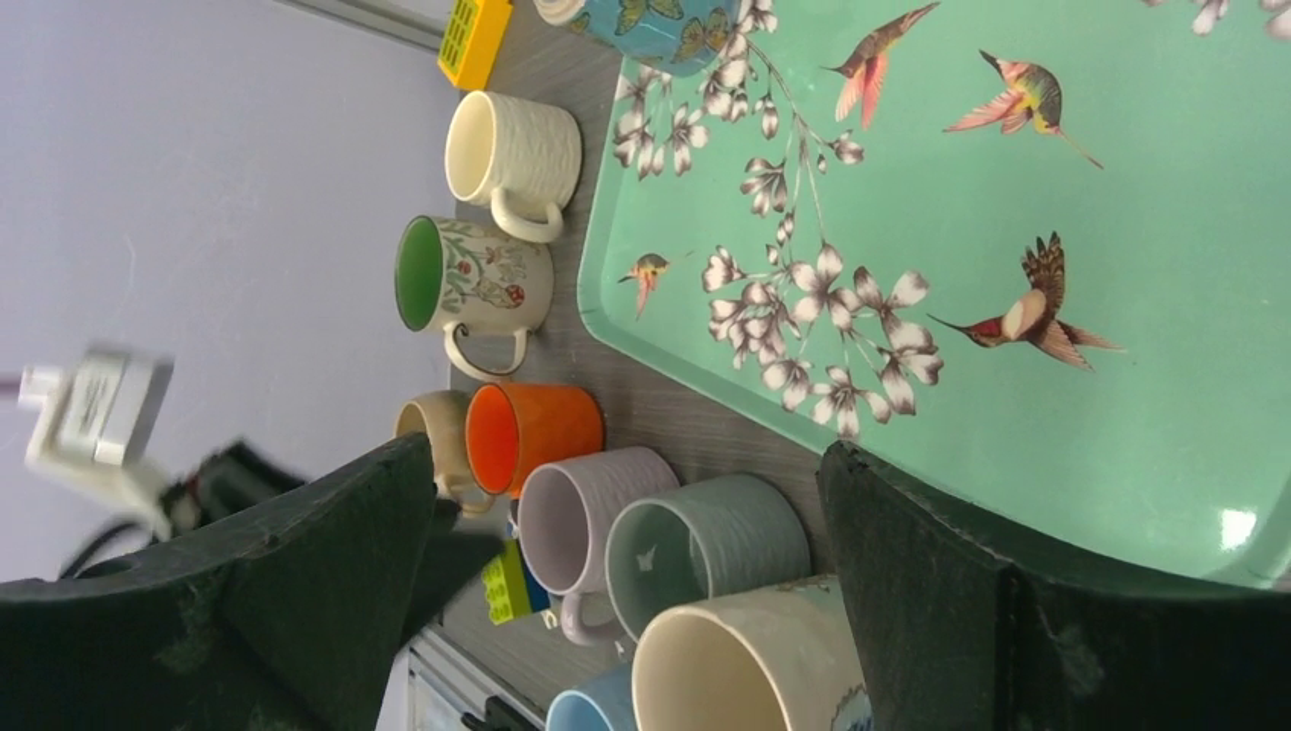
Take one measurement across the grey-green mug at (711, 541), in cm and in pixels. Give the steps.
Actual size ≈ 12.2 cm
Opposite edges: (606, 580), (792, 511)
Size in the image = √((792 − 606)² + (580 − 511)²) = 198 px
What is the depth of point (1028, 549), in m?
0.083
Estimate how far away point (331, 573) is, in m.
0.100
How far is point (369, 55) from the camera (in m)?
0.763
